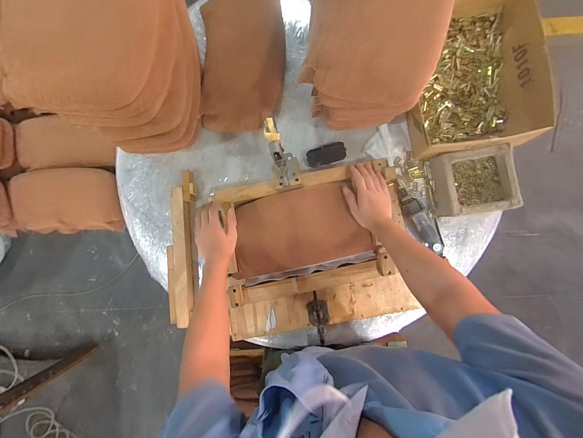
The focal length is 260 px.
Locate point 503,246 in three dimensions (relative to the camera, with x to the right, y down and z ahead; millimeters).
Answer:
(1152, 149, 1394)

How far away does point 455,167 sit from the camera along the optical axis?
680mm

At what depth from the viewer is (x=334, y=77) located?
0.438 m

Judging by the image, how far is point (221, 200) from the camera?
741mm

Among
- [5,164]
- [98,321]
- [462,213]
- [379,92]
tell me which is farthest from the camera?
[98,321]

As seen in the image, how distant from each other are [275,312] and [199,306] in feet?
0.878

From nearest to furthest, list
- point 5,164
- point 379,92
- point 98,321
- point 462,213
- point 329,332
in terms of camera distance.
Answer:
point 379,92 < point 462,213 < point 329,332 < point 5,164 < point 98,321

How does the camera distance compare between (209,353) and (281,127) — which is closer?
(209,353)

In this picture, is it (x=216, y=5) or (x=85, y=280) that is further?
(x=85, y=280)

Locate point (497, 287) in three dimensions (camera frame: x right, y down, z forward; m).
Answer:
(1.116, 0.373, 1.394)

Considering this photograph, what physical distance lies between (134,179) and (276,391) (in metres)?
0.771

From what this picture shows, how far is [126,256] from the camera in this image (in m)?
1.675

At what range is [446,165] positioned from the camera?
654mm

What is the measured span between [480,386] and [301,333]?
0.536 meters

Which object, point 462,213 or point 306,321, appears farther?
point 306,321

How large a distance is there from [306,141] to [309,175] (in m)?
0.129

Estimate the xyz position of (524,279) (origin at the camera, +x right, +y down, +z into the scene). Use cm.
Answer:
(124.5, 32.1, 137.3)

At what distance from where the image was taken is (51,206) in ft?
3.476

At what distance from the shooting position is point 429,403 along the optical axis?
25.9cm

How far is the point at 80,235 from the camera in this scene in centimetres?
169.6

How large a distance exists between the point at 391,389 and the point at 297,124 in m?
0.690

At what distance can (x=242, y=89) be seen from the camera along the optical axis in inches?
28.45

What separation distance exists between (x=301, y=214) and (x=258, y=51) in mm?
483
